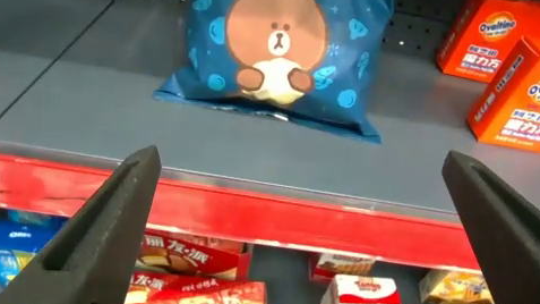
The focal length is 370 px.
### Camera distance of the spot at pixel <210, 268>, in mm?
The spot at pixel <210, 268> appears at a camera distance of 612 mm.

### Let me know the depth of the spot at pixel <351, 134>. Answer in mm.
From the lens, the spot at pixel <351, 134> is about 354 mm away.

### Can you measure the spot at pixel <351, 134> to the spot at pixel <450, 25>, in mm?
The vector from the spot at pixel <351, 134> to the spot at pixel <450, 25> has a length of 266 mm.

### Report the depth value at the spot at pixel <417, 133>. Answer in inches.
Relative to the camera, the spot at pixel <417, 133> sits at a depth of 14.7 in.

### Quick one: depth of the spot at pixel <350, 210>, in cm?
The spot at pixel <350, 210> is at a depth of 28.9 cm.

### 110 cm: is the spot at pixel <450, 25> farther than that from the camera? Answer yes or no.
no

